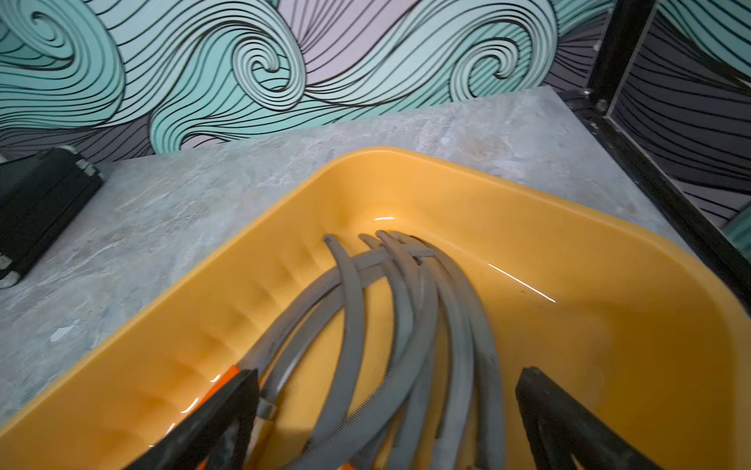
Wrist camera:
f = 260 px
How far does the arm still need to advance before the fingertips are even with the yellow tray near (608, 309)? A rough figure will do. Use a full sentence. The approach-axis offset between the TCP and the yellow tray near (608, 309) is 6 centimetres.
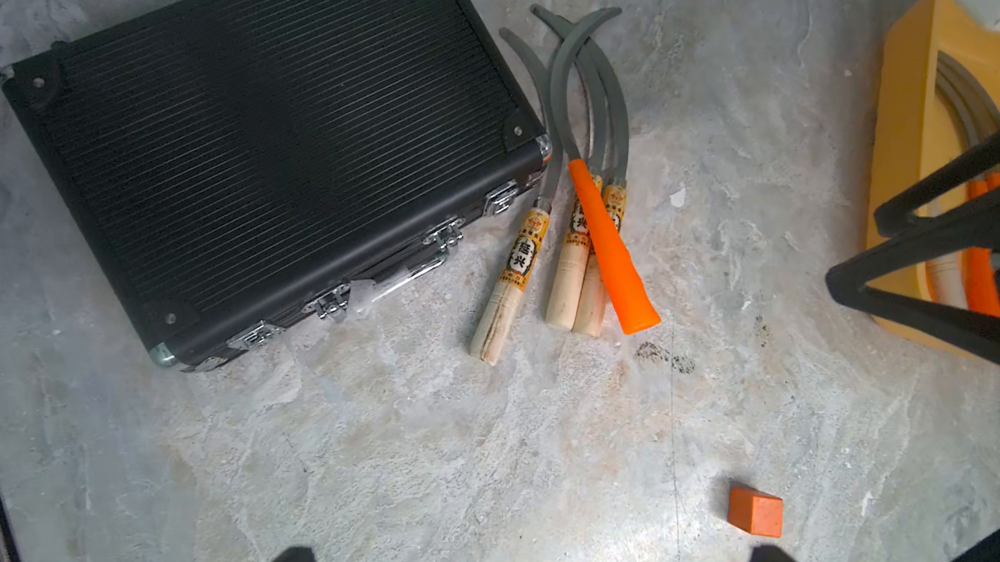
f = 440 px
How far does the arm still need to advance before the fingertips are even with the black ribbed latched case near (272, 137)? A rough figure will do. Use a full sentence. The approach-axis offset between the TCP and the black ribbed latched case near (272, 137) is 25 centimetres.
